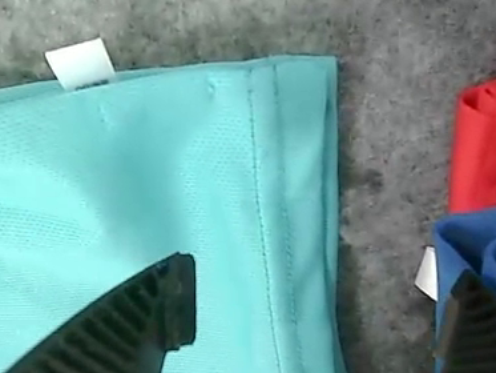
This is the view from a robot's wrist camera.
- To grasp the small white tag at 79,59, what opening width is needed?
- 1.6 centimetres
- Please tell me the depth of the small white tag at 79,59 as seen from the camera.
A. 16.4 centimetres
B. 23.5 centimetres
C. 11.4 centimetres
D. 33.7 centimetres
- A
